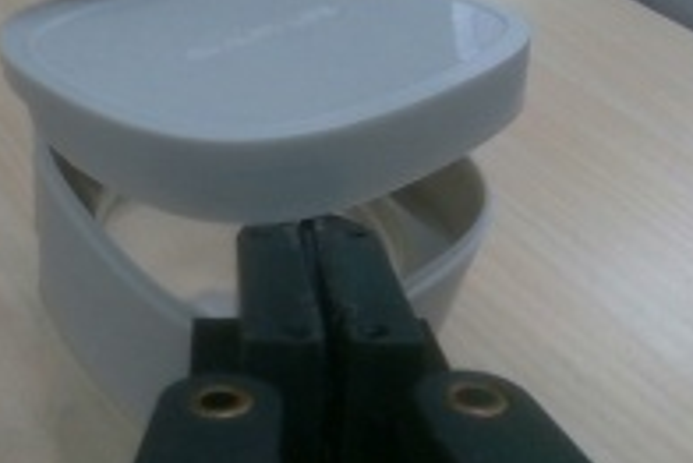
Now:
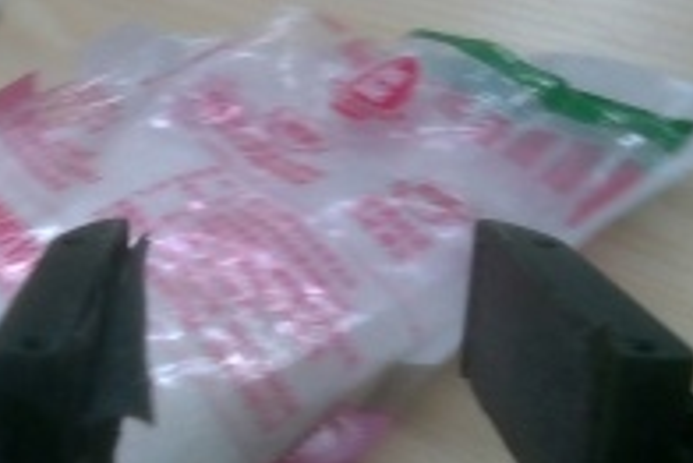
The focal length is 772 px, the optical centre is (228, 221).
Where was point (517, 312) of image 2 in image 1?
on the gripper
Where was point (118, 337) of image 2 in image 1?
on the gripper
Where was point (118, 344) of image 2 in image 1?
on the gripper
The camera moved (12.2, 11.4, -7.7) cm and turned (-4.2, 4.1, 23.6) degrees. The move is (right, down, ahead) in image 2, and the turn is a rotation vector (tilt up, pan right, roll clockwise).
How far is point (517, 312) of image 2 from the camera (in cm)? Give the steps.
In image 1: it moves with the camera, so can't triangulate
Estimated depth ≈ 8.7 cm
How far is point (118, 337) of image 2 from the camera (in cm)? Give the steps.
In image 1: it moves with the camera, so can't triangulate
Estimated depth ≈ 8.9 cm
